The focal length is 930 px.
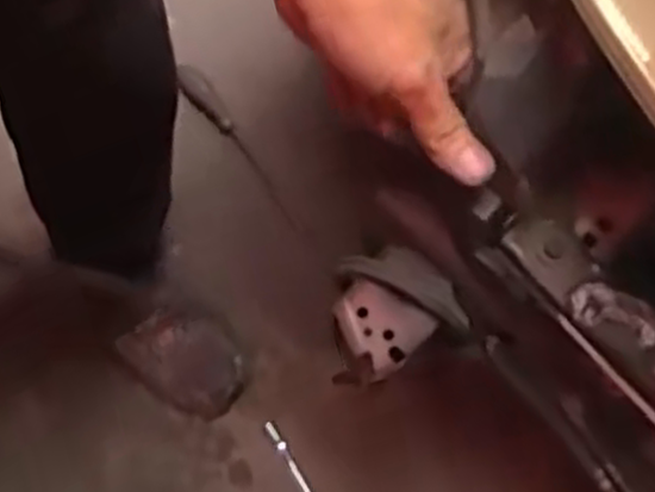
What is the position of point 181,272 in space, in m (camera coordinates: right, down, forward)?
(-0.176, 0.032, 1.118)

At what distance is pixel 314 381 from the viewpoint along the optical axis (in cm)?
108.3

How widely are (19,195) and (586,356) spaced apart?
835mm

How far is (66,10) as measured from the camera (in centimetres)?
58.9

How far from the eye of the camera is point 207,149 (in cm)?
117.7

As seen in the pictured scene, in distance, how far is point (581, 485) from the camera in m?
1.033

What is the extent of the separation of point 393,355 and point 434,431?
554 mm

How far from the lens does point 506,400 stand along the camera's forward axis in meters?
1.064

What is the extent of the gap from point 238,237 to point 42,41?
56.9cm

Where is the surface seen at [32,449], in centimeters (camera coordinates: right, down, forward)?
(-32.3, 22.3, 101.2)

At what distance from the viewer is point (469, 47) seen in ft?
1.433

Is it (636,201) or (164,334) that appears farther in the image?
(164,334)

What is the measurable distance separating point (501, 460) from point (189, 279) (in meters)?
0.422

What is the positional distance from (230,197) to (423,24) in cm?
76.5

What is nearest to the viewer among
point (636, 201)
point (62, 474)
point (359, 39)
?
point (359, 39)

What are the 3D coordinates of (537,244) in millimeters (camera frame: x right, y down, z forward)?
(111, -1, 489)

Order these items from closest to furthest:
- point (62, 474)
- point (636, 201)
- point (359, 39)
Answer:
point (359, 39) → point (636, 201) → point (62, 474)

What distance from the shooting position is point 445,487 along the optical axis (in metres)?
1.036

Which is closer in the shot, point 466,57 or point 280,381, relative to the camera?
point 466,57

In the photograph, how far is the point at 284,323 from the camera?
3.662 ft

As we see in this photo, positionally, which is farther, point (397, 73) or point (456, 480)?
point (456, 480)

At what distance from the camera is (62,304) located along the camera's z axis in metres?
1.108

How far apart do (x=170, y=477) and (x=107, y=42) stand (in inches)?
23.73
